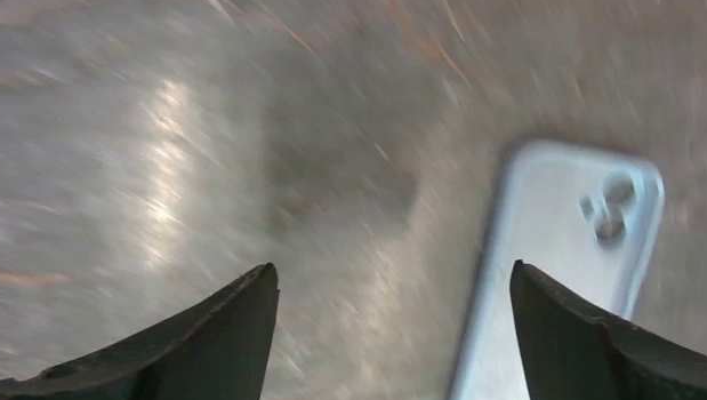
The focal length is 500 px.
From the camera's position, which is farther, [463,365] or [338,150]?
[463,365]

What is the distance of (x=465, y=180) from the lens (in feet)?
0.70

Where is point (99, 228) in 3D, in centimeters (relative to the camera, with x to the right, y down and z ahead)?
(-9.8, 1.1, 20.0)

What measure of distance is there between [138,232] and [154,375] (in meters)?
0.14

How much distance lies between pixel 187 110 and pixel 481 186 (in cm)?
12.4

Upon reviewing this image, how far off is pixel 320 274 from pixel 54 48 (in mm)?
129

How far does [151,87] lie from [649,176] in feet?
0.72

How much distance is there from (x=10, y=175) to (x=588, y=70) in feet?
0.77

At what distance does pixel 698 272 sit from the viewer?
238mm

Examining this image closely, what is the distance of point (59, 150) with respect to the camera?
0.632ft

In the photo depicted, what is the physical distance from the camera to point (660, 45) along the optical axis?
21.0 centimetres

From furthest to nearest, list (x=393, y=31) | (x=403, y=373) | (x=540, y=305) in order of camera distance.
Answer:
(x=403, y=373) → (x=393, y=31) → (x=540, y=305)

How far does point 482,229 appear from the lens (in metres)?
0.22

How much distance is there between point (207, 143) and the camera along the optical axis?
19.8 centimetres

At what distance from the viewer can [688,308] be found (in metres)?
0.24

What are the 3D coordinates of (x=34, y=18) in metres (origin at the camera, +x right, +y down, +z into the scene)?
(-0.110, -0.063, 0.183)

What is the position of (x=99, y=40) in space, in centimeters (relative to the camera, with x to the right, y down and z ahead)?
(-9.0, -5.7, 18.6)

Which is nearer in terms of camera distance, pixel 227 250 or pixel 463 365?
pixel 227 250

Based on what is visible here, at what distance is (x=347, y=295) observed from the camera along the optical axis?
8.58 inches

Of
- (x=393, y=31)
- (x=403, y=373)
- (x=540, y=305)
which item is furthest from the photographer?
(x=403, y=373)

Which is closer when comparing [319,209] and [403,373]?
[319,209]

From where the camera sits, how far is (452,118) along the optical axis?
20.7 centimetres

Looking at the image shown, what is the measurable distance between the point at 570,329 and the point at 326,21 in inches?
5.77
